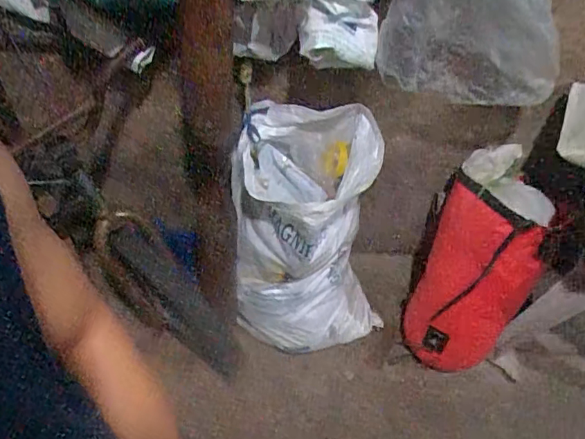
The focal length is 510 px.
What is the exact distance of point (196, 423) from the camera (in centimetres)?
136.1

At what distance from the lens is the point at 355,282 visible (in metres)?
1.517

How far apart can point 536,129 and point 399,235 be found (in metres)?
0.558

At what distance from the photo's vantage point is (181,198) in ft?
3.955

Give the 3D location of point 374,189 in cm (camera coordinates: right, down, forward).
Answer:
(22.9, -8.4, 142.4)

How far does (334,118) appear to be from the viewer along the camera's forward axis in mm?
1063

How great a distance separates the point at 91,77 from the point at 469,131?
77.4 cm

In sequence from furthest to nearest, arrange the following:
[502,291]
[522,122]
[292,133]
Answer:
[502,291]
[292,133]
[522,122]

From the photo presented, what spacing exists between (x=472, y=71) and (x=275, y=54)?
357 millimetres

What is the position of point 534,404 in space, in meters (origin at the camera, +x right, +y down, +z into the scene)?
(0.644, 0.493, 1.362)

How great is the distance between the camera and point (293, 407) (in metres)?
1.426

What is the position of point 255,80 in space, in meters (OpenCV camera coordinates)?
(-0.078, -0.288, 1.063)

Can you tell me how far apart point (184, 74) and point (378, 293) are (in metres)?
0.941

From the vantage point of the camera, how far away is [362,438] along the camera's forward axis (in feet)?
4.494

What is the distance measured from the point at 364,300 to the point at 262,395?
0.396 meters

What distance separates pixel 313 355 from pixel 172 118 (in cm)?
78.2

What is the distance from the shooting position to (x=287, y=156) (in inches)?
45.65

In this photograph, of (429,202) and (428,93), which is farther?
(429,202)

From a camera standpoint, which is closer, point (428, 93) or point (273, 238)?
point (428, 93)

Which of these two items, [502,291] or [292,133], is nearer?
[292,133]

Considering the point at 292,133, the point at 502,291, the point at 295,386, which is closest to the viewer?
the point at 292,133

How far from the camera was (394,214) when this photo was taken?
1.466 m

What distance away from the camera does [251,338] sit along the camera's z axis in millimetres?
1488
